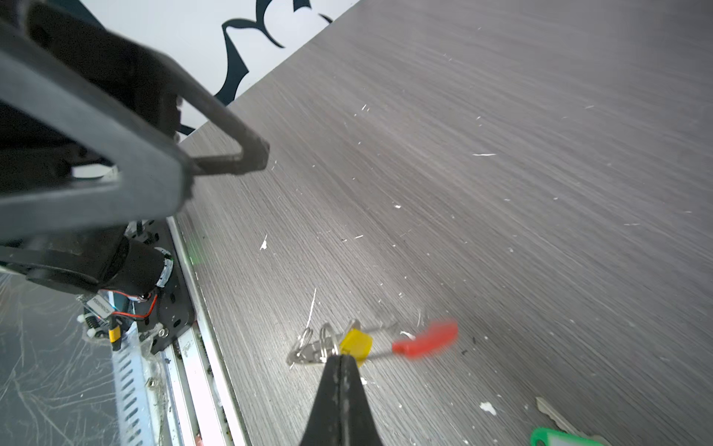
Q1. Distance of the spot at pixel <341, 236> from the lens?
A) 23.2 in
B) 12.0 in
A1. B

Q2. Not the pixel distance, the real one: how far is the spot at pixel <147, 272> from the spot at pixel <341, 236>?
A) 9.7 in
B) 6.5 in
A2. A

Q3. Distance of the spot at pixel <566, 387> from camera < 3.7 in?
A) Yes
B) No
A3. B

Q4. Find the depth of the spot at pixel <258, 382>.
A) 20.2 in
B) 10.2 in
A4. B

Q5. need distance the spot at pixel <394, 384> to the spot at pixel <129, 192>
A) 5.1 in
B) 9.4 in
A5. B

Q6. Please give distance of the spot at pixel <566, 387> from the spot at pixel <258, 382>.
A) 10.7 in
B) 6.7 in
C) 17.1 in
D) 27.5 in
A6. A

